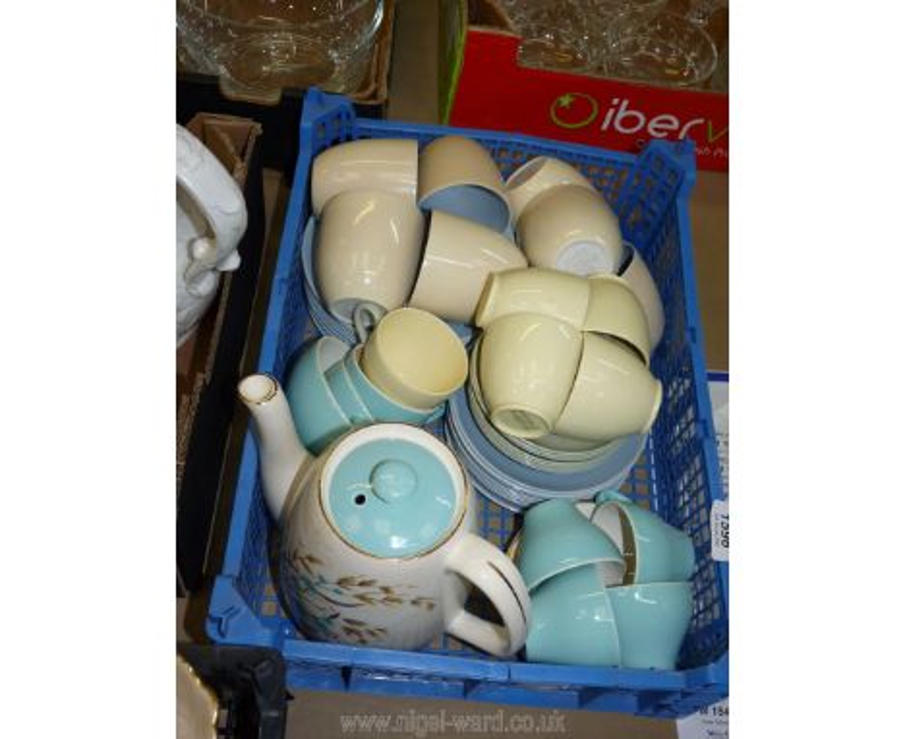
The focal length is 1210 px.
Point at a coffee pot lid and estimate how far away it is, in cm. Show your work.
Pixel: (393, 490)
Opposite edges: (321, 476), (463, 503)
Size in pixels = √((463 - 321)² + (503 - 476)²) = 145 px
Actual size ≈ 8.3 cm
Distance = focal length × actual size / size in pixels = 1210 × 8.3 / 145 = 69.3 cm
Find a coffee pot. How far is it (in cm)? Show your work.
Pixel: (381, 536)
Opposite edges: (238, 389), (513, 652)
Size in pixels = √((513 - 238)² + (652 - 389)²) = 381 px
Actual size ≈ 22.2 cm
Distance = focal length × actual size / size in pixels = 1210 × 22.2 / 381 = 70.5 cm
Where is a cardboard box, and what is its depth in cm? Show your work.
Pixel: (215, 358)
Opposite edges: (180, 591), (242, 118)
Size in pixels = √((242 - 180)² + (591 - 118)²) = 477 px
Actual size ≈ 34.2 cm
Distance = focal length × actual size / size in pixels = 1210 × 34.2 / 477 = 86.8 cm
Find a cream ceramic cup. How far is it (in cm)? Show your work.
Pixel: (368, 250)
Opposite edges: (341, 320), (389, 194)
Size in pixels = √((389 - 341)² + (320 - 194)²) = 135 px
Actual size ≈ 9.5 cm
Distance = focal length × actual size / size in pixels = 1210 × 9.5 / 135 = 85.1 cm
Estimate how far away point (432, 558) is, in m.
0.696
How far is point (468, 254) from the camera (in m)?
0.846
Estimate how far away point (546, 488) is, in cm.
86.2
